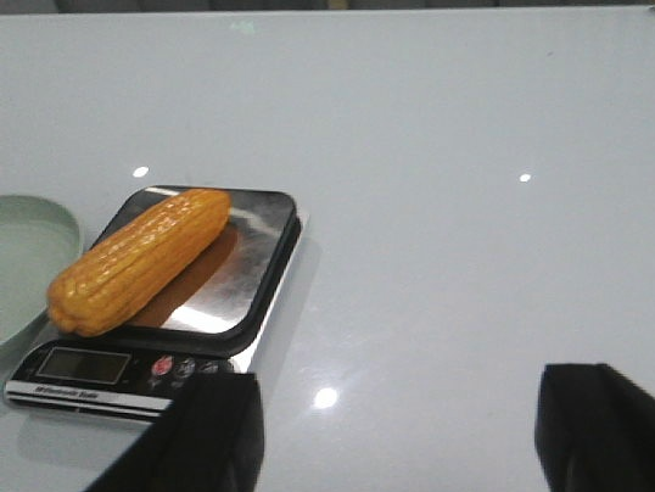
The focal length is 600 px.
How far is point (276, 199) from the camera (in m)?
0.45
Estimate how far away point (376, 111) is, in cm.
61.0
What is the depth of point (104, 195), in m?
0.54
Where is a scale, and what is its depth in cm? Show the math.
Position in the image: (201, 326)
Edges: (63, 410), (299, 233)
Size in the image = √((299 − 63)² + (410 − 233)²) = 295 px
True size ≈ 18.4 cm
Distance = focal length × true size ÷ size in the image = 600 × 18.4 ÷ 295 = 37.4 cm
